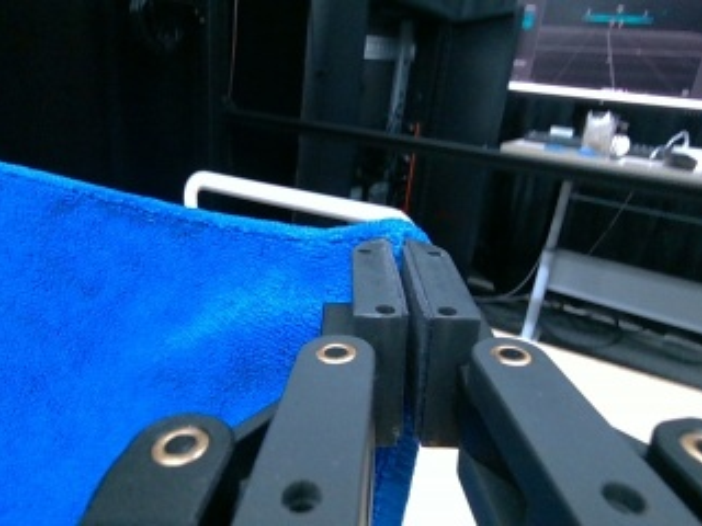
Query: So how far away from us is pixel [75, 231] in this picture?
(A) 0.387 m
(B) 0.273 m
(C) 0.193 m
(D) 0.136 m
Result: (C)
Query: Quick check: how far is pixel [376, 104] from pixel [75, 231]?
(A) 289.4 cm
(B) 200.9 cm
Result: (B)
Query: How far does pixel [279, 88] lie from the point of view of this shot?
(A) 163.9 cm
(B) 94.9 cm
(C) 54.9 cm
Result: (A)
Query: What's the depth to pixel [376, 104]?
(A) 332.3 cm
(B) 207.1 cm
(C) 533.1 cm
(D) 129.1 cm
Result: (B)
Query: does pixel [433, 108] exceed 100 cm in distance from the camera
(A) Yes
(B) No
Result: (A)
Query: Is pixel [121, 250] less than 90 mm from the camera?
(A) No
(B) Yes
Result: (A)
